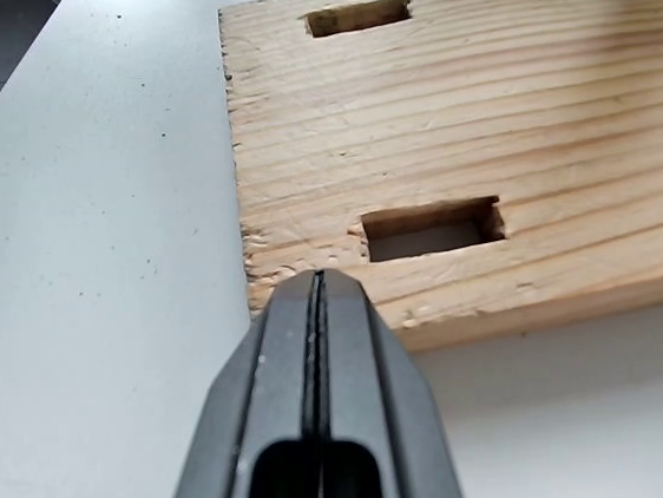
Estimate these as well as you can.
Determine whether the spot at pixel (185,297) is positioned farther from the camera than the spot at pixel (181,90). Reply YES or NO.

NO

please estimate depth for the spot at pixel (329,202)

approx. 4.4 inches

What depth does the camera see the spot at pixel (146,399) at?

approx. 4.2 inches

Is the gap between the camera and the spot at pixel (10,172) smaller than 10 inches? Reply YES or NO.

YES

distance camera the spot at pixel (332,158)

approx. 4.7 inches

